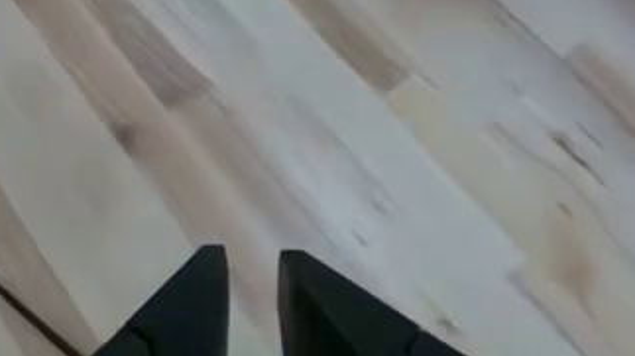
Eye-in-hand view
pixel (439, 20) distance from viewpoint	52.2 centimetres
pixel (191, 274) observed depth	9.3 centimetres
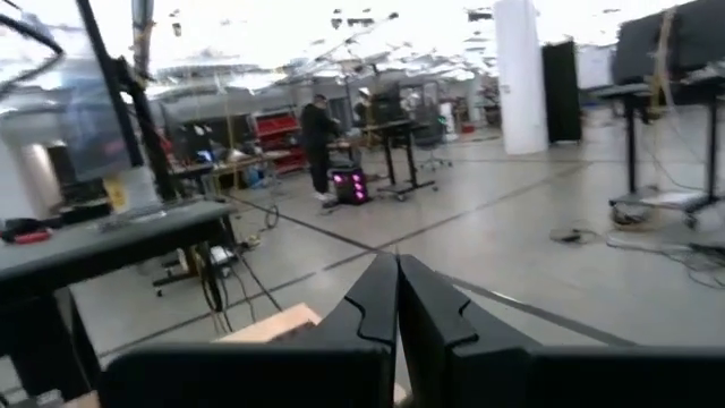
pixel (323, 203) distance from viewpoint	524.3 centimetres
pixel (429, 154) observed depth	637.7 centimetres
